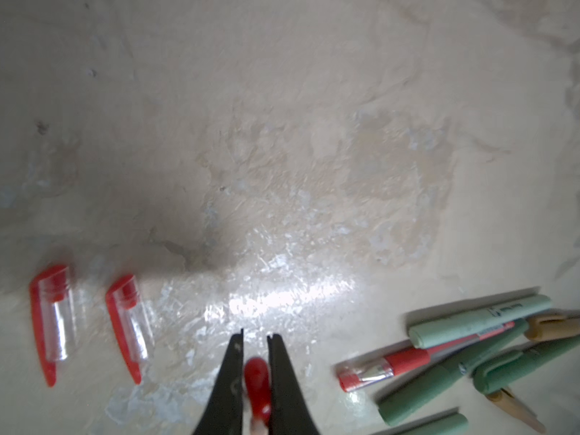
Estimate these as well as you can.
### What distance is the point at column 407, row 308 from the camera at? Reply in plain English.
Its depth is about 6.8 inches.

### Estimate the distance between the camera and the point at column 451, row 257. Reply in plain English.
Around 6.9 inches.

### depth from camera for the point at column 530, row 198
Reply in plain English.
It's 7.5 inches away.

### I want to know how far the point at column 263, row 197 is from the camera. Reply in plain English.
It's about 4.4 inches away.

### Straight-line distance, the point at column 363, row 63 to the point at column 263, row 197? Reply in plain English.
2.9 inches or so.

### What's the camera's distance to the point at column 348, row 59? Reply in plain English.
4.4 inches, roughly.

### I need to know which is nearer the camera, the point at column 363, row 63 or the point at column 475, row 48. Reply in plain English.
The point at column 363, row 63 is closest.

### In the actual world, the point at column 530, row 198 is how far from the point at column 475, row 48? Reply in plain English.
approx 4.4 inches

